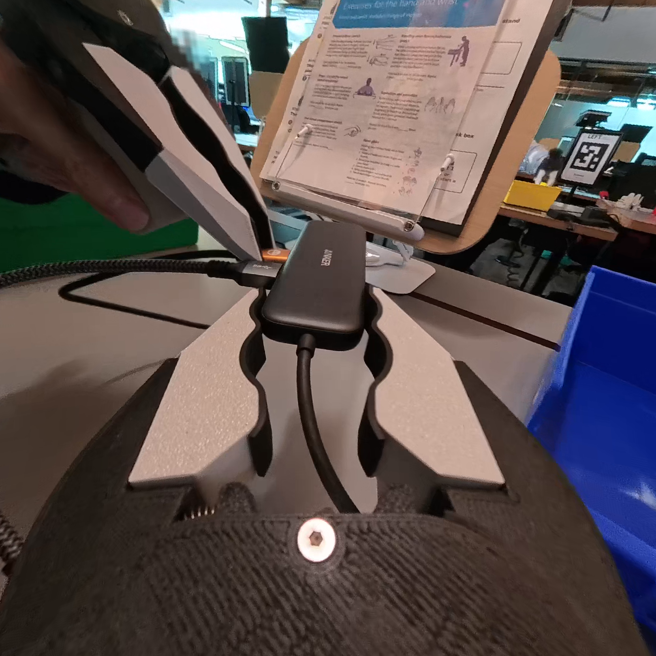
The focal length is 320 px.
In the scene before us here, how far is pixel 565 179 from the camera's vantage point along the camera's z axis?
2.107 meters

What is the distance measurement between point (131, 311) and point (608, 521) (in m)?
0.376

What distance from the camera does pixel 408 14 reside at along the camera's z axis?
38.1cm

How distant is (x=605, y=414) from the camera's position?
304mm

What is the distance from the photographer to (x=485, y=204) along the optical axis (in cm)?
34.6

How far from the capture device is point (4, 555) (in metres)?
0.115

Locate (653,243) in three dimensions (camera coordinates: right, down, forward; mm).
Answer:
(1306, -344, 1324)

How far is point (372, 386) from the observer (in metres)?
0.084

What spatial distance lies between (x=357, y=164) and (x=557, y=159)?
211.2cm

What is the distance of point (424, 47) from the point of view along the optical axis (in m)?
0.371

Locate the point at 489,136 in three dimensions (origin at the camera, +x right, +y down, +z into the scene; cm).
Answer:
(17.4, -20.9, 34.6)

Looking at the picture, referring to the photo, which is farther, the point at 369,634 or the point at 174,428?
the point at 174,428

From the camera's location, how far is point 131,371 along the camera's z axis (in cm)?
24.6

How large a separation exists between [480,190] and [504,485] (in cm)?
36.0

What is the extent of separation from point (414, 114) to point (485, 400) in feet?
1.330

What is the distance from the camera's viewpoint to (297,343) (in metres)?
0.115

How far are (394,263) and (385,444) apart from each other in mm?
487

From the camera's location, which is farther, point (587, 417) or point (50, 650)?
point (587, 417)

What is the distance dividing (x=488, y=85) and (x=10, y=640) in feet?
1.589

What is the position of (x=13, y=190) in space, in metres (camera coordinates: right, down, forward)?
(-0.172, -0.075, 0.164)

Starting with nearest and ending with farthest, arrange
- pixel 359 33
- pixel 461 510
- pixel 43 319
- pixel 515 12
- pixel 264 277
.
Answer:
pixel 461 510 < pixel 264 277 < pixel 43 319 < pixel 515 12 < pixel 359 33

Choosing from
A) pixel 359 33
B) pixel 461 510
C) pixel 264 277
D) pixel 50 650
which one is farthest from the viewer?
pixel 359 33
